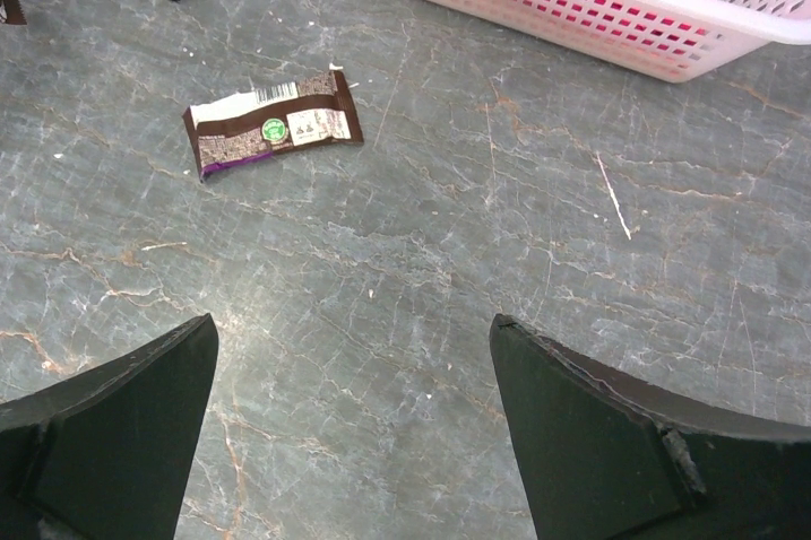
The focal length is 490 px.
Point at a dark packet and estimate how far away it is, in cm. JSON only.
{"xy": [291, 116], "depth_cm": 35.3}
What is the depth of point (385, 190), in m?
0.359
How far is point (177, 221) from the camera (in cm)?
36.2
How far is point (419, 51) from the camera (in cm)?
38.4
